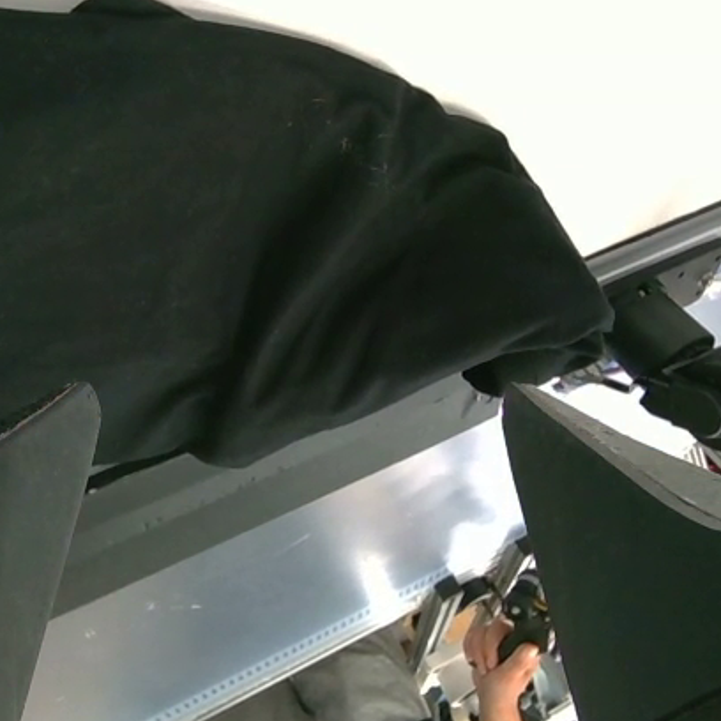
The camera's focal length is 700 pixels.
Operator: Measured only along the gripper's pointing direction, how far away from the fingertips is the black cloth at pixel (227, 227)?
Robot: 12.7cm
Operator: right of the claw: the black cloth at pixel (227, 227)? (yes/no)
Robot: No
